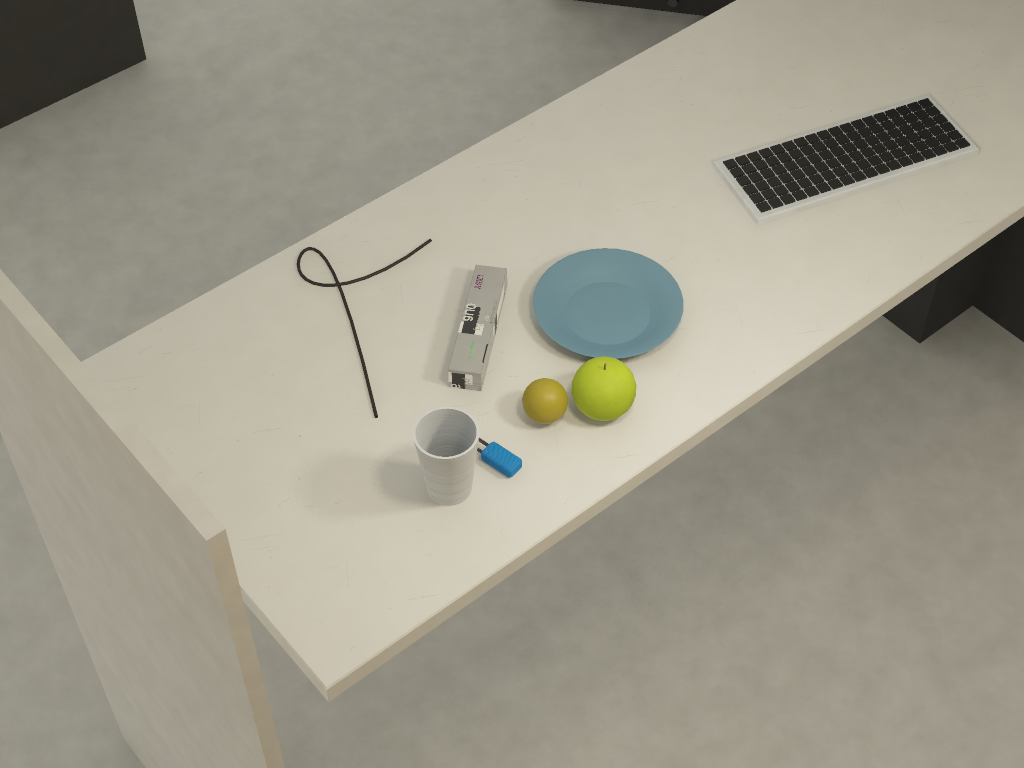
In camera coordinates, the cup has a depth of 1.9 meters.
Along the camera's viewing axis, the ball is 2.0 meters out.
